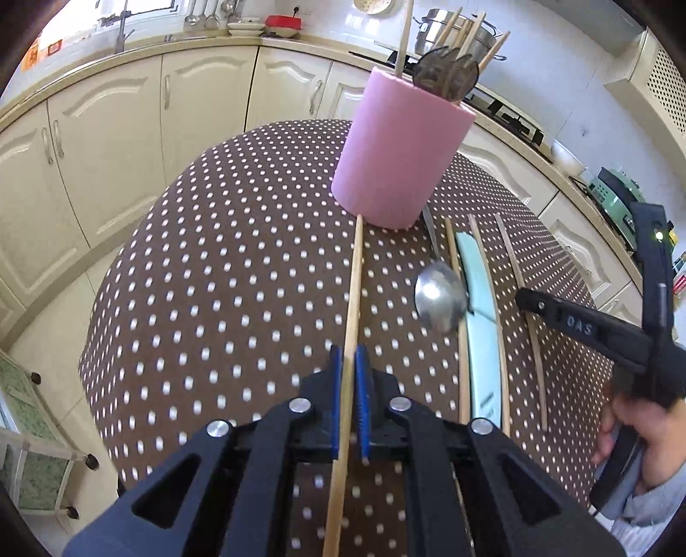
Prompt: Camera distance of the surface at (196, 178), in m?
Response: From the viewpoint of this photo, the surface at (196, 178) is 0.17 m away.

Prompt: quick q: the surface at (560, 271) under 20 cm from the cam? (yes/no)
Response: no

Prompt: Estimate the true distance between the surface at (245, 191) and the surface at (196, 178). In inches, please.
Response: The straight-line distance between the surface at (245, 191) and the surface at (196, 178) is 2 in.

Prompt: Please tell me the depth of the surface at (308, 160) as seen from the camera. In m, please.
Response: The distance between the lens and the surface at (308, 160) is 0.23 m.

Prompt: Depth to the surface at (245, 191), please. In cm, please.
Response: The camera is separated from the surface at (245, 191) by 18 cm.

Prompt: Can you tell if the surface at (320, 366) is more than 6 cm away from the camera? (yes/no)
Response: yes

